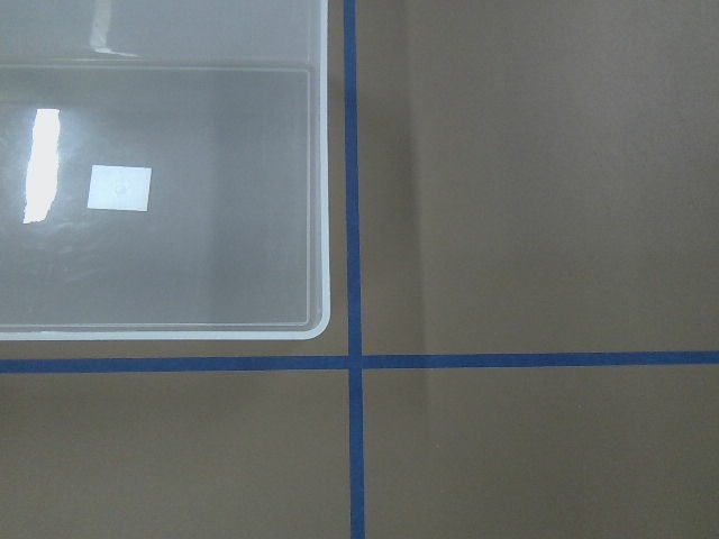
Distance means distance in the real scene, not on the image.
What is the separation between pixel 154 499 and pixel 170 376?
0.084m

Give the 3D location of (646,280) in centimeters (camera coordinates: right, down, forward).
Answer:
(22.2, 0.6, 40.5)

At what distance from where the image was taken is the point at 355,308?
15.36 inches

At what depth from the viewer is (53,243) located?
384 mm

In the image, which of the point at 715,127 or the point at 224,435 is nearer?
the point at 224,435

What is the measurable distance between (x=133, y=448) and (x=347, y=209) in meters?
0.231

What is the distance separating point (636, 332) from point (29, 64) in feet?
1.684

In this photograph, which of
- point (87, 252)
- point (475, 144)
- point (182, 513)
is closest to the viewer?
point (182, 513)

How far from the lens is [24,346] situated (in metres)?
0.371

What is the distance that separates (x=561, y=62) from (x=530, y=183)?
11.0 cm

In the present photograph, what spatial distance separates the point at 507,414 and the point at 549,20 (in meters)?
0.325

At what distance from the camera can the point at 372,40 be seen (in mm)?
426

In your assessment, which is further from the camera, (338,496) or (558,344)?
(558,344)

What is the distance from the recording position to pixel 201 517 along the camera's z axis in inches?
14.22

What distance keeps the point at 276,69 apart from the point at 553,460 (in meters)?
0.365

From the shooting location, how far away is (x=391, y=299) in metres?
0.393

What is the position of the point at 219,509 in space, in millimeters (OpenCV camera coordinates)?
(-97, 164, 363)

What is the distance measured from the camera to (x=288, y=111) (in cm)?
41.2

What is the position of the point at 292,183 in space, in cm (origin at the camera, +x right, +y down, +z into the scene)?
(-5.2, -6.9, 40.3)

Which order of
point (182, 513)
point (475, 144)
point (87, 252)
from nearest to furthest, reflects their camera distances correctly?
point (182, 513) → point (87, 252) → point (475, 144)

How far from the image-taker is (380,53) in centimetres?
42.5

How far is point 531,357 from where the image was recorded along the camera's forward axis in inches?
15.38
